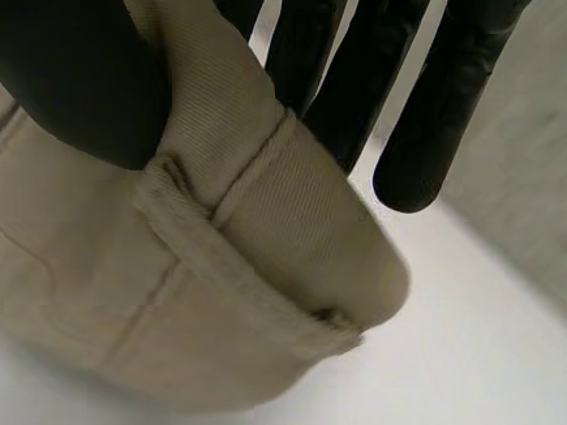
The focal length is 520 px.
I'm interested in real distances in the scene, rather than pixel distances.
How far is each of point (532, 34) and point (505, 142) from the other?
0.121 metres

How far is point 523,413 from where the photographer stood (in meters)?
0.382

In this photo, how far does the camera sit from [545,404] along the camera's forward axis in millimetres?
410

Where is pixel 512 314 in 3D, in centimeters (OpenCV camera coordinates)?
(21.9, 9.8, 50.9)

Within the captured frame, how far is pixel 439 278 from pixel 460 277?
4.2cm

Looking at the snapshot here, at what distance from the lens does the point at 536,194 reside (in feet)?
1.938

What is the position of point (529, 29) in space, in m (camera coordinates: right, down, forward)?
(0.272, -0.203, 0.578)

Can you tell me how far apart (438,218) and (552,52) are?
0.215 metres

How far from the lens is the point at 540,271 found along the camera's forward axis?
59.6 cm

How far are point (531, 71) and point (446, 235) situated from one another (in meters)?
0.207

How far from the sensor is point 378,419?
28.8cm

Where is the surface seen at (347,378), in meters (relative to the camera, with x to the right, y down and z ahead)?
(0.036, 0.094, 0.298)

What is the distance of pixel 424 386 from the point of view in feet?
1.107

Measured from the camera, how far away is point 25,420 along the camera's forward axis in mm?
175

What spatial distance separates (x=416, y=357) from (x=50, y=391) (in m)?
0.247

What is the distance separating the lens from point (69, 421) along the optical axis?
0.184 meters

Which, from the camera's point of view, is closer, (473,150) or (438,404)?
(438,404)

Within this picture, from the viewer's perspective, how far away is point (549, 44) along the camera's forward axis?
0.567 metres

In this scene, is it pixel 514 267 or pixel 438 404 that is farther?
pixel 514 267

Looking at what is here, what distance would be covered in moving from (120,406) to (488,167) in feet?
1.746
